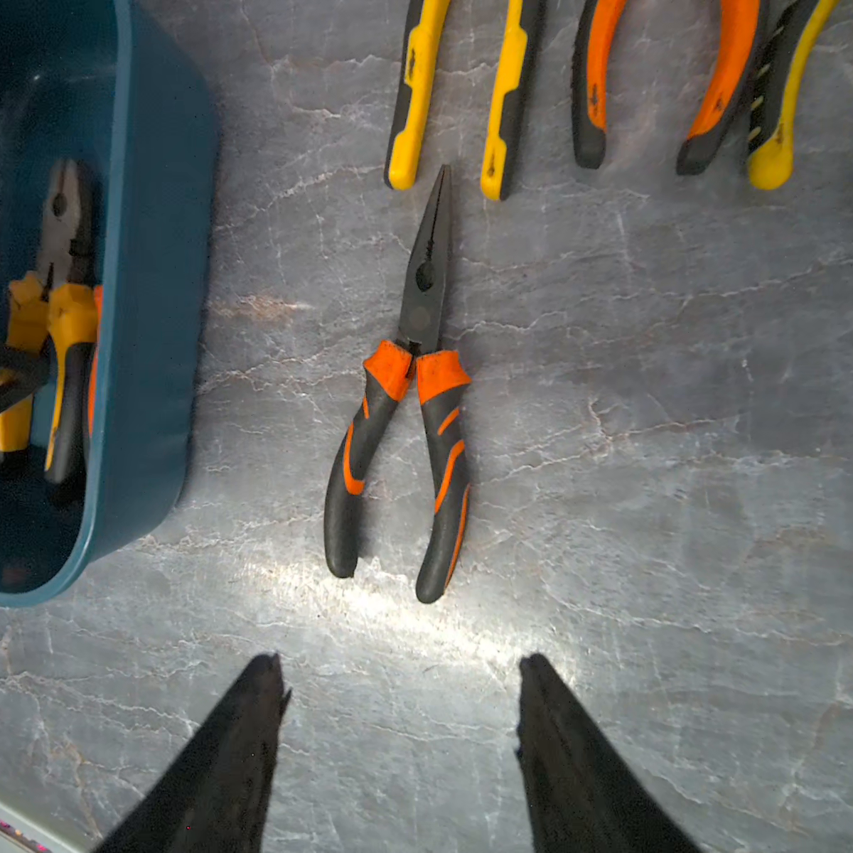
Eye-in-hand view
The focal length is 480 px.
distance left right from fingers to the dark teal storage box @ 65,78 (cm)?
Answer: 17.5 left
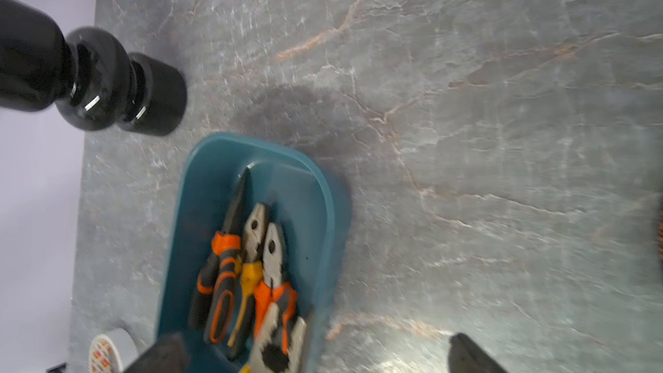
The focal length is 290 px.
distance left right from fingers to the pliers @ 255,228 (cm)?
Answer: 5.9 left
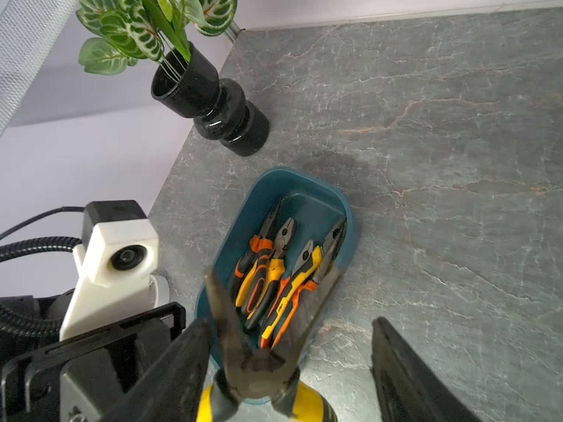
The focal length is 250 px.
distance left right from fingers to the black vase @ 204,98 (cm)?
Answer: 12.3 left
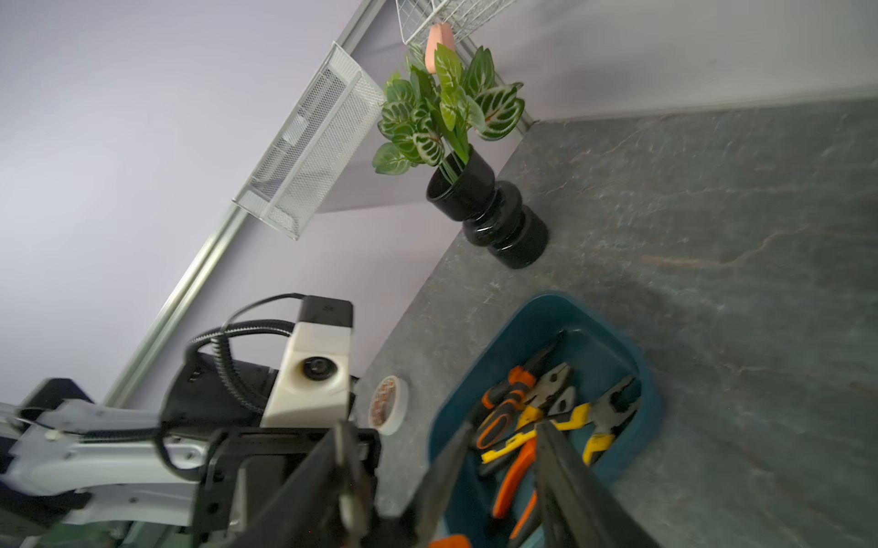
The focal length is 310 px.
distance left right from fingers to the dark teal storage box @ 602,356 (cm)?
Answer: 16.8 right
